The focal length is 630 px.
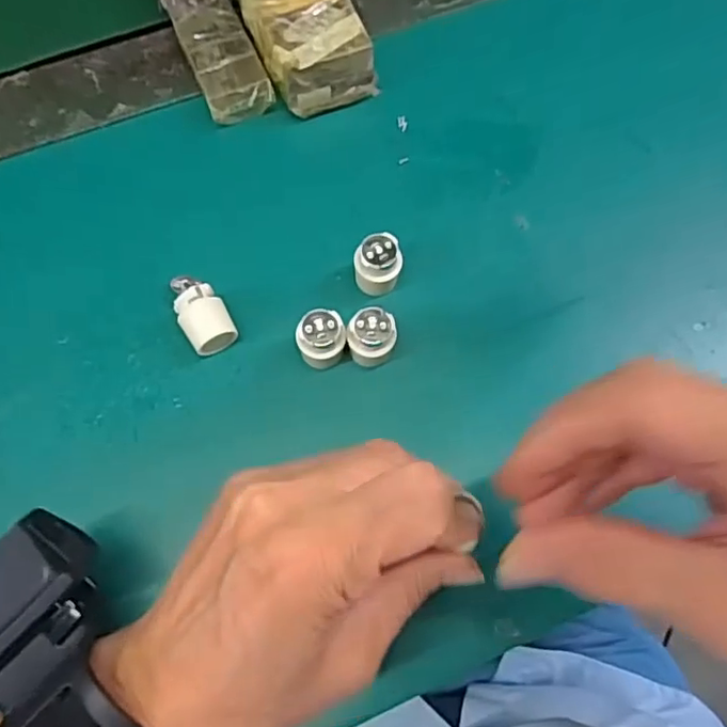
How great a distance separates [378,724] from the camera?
0.37m

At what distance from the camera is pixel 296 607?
171 millimetres

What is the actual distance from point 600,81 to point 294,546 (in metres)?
0.30

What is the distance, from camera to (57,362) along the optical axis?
28.2 centimetres

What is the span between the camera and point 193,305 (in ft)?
0.91

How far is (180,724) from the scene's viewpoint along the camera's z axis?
0.18m

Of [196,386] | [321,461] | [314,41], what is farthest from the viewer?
[314,41]

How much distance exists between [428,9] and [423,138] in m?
0.09

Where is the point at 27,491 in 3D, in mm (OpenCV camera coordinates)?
(-144, 55, 267)

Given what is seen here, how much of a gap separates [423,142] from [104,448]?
8.55 inches

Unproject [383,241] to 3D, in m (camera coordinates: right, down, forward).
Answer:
(0.009, -0.054, 0.280)

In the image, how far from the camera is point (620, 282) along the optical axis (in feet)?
1.01

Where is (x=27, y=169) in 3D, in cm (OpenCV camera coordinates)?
(-16.8, -9.7, 31.4)

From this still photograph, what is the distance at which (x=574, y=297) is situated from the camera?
1.001 ft

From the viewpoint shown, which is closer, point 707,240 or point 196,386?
point 196,386

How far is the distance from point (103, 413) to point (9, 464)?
44 mm

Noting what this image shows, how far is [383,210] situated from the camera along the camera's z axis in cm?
31.6

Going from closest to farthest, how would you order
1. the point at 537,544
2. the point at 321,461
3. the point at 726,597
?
the point at 726,597
the point at 537,544
the point at 321,461

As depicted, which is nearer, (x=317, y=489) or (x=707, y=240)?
(x=317, y=489)

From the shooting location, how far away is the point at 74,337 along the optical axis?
28.6 cm

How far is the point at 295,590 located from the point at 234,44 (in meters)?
0.28

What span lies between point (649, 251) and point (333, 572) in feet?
0.77

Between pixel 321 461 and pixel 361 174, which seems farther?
pixel 361 174
